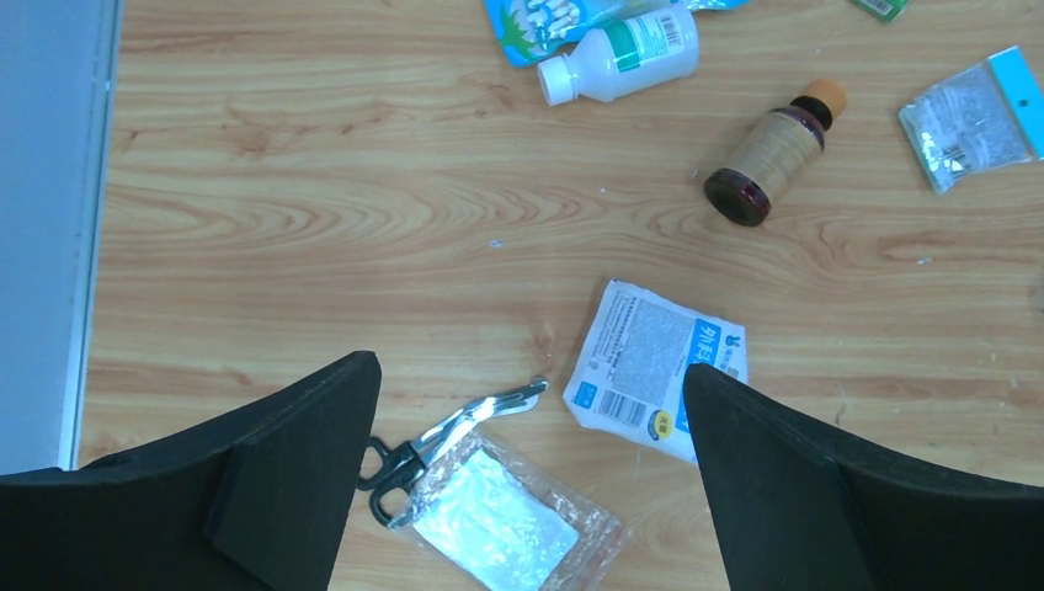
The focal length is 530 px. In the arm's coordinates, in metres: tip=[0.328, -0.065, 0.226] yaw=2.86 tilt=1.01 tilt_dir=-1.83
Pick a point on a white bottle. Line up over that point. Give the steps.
White bottle: at (635, 54)
Going straight down, the gripper lands at: (544, 371)
Offset right in the picture ≈ 0.055 m
Offset up in the picture ≈ 0.197 m
Picture right, in the arm's axes = (cos(yaw), sin(yaw)) = (cos(2.86), sin(2.86)) = (-0.961, 0.278)
Picture up, in the arm's axes = (-sin(yaw), cos(yaw)) = (-0.278, -0.961)
Move = offset right · picture right + offset up · picture up = 0.055 · (-0.961, 0.278) + 0.197 · (-0.278, -0.961) = (-0.108, -0.174) m
Goal = tip + move = (0.328, -0.065) + (-0.108, -0.174) = (0.220, -0.239) m
Length of the move = √((-0.108)² + (-0.174)²) = 0.205 m
Lined up to begin with (within 0.02 m)? 0.205 ≥ 0.02, so no
